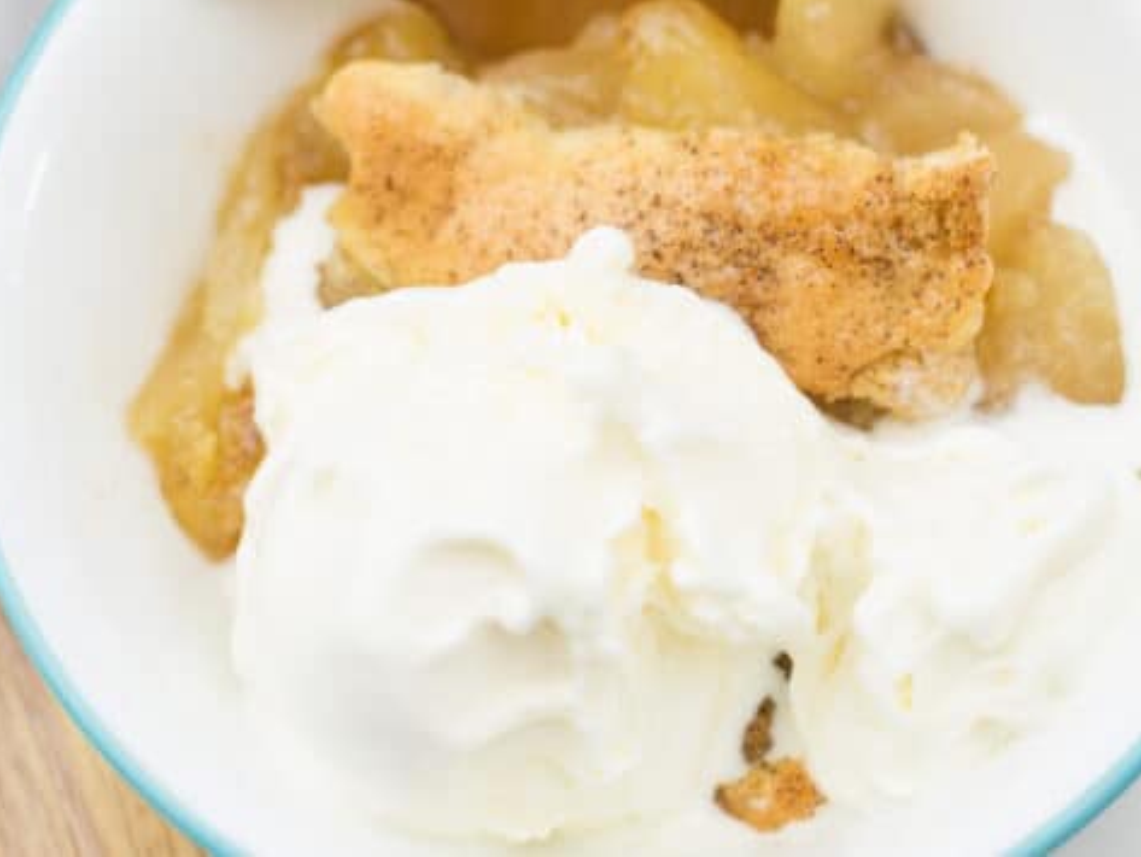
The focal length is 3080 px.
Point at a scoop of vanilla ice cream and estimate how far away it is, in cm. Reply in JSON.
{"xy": [638, 554], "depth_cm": 30.3}
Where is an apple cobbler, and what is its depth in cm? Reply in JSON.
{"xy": [703, 201], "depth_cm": 31.9}
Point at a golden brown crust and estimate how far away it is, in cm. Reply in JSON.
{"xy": [688, 223], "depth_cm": 31.9}
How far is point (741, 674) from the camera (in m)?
0.31
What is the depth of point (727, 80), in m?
0.34
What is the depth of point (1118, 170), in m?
0.33
